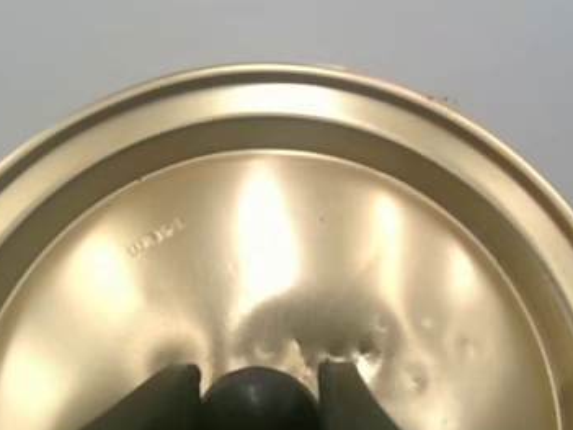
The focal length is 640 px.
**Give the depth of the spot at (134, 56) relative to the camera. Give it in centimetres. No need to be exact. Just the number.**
36

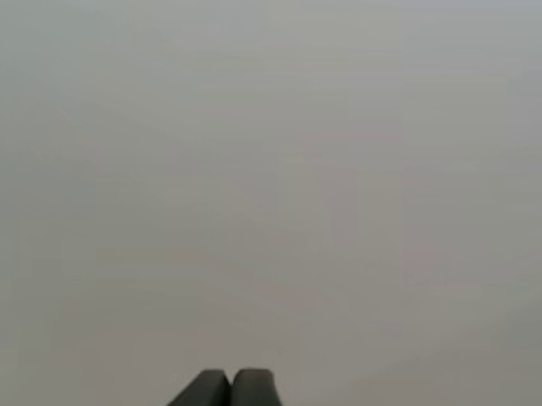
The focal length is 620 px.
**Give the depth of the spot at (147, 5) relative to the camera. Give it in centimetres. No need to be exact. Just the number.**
37

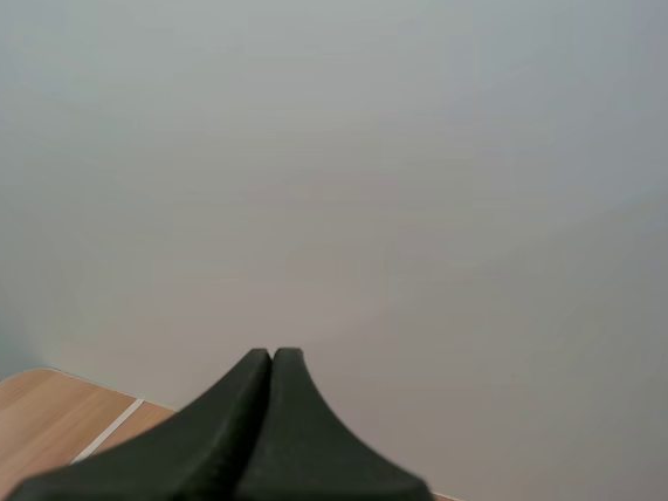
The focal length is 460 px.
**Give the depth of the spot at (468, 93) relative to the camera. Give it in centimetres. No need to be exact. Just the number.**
34

